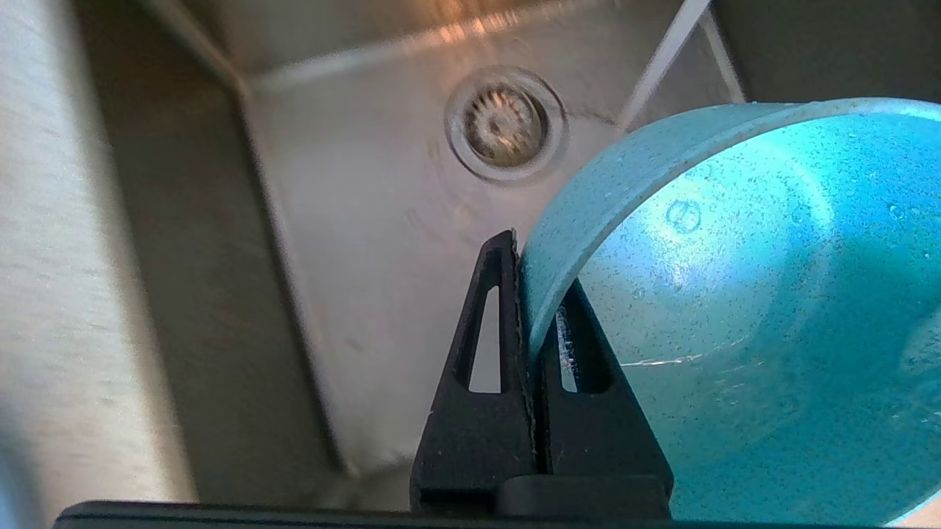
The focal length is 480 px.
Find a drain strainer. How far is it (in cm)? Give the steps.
Location: (504, 107)
Opposite edges: (447, 124), (565, 124)
Apparent span = 565 - 447 = 118 px
Physical span ~ 11.7 cm
Distance from the camera = focal length * physical span / apparent span = 480 * 11.7 / 118 = 47.6 cm
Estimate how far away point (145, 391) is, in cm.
21.7
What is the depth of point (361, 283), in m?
0.446
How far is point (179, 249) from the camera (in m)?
0.285
